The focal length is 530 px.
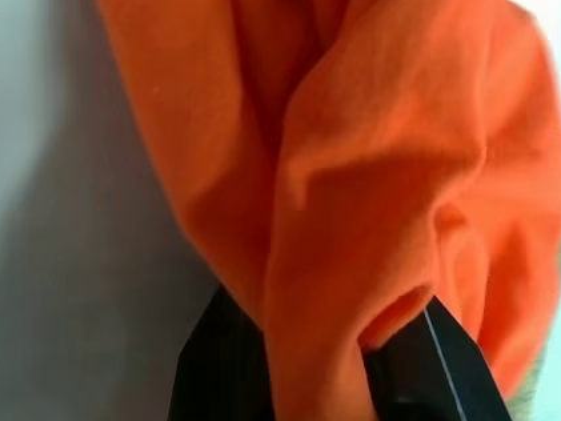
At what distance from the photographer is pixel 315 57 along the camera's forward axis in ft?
0.226

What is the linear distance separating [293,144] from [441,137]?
0.061 ft

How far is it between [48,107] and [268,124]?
1.14 inches

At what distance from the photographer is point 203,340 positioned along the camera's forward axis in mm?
62

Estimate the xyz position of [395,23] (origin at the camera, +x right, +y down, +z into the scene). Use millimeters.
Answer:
(14, -22, 62)

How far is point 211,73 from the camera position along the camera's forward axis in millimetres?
64

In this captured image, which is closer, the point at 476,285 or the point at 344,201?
the point at 344,201

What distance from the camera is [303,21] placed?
68 millimetres

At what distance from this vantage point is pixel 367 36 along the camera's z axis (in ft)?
0.202

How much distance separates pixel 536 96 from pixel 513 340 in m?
0.052

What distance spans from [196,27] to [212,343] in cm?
3.8

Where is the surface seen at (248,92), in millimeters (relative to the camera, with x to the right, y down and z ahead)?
(-4, -15, 67)

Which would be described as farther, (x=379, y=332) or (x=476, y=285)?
(x=476, y=285)

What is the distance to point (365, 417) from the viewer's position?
0.059 m

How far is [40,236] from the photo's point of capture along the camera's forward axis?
70 millimetres

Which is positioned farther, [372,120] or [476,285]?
[476,285]

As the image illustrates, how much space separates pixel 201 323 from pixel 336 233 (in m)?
0.020

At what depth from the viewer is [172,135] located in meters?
0.064

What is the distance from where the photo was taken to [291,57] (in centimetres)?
6.8

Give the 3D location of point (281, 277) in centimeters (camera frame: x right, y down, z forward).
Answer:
(0.0, 0.8, 6.1)

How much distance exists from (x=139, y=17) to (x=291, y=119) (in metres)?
0.022
